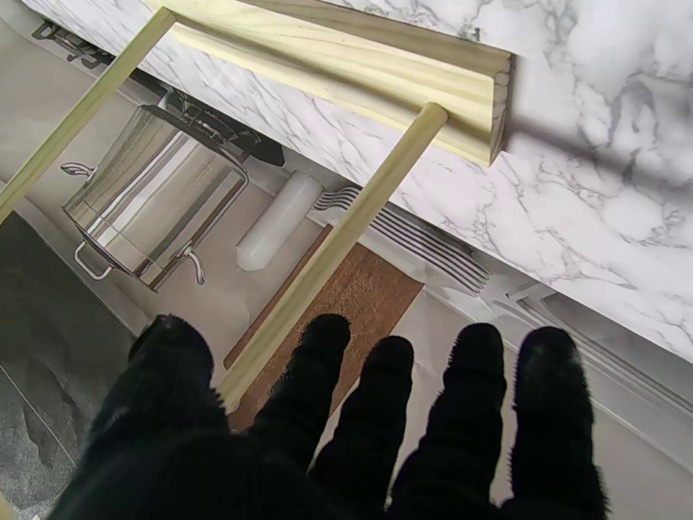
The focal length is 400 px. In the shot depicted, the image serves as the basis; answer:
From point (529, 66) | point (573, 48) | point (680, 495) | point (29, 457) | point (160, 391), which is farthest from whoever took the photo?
point (29, 457)

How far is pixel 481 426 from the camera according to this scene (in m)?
0.11

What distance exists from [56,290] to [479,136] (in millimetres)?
652

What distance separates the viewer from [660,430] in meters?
0.40

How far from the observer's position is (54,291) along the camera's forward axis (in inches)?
23.36

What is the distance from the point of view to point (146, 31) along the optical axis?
343mm

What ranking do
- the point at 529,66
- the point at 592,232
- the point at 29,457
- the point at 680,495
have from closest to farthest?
the point at 529,66, the point at 592,232, the point at 680,495, the point at 29,457

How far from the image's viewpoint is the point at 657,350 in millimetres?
413

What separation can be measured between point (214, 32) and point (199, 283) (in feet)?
1.07

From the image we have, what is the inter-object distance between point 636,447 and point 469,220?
0.29 metres

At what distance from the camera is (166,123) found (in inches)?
26.71

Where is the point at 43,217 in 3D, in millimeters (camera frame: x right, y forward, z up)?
(-525, 660, 74)

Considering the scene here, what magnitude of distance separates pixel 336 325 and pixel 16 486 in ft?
2.13

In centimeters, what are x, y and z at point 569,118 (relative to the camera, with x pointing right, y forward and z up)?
(10.9, 19.9, 6.8)

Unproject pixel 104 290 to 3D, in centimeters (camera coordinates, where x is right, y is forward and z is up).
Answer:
(-36.4, 57.3, -4.6)

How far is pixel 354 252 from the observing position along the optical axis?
514 mm

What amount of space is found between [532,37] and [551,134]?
2.38 inches

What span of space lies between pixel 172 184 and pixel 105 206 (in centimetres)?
12.6

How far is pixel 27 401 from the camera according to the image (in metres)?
0.54

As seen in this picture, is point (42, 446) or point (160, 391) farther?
point (42, 446)

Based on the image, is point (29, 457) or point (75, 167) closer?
point (29, 457)

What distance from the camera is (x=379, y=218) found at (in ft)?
1.67

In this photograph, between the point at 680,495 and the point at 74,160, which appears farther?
the point at 74,160
